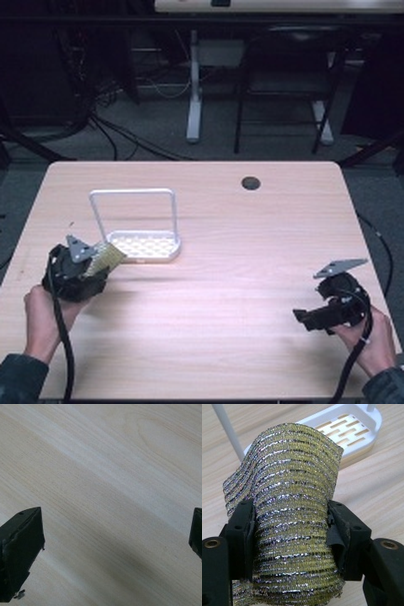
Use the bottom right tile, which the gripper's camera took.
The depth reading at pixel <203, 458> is 24 cm.
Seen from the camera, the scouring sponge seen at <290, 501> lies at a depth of 8 cm.
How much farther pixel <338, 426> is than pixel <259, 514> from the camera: 15 cm.
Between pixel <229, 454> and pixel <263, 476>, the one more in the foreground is pixel <263, 476>.
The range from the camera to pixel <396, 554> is 7 cm.
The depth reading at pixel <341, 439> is 23 cm.
